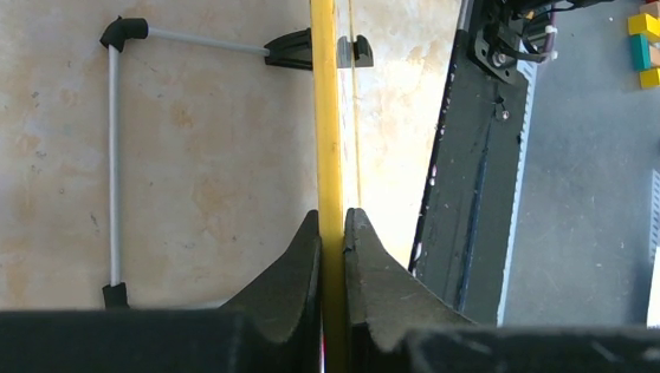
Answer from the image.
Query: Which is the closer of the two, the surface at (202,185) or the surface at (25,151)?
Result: surface at (25,151)
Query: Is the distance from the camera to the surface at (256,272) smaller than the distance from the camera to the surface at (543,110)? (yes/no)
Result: yes
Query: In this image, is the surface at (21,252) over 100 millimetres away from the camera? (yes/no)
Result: yes
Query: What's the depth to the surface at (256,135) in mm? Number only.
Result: 315
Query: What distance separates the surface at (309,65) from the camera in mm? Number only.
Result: 333
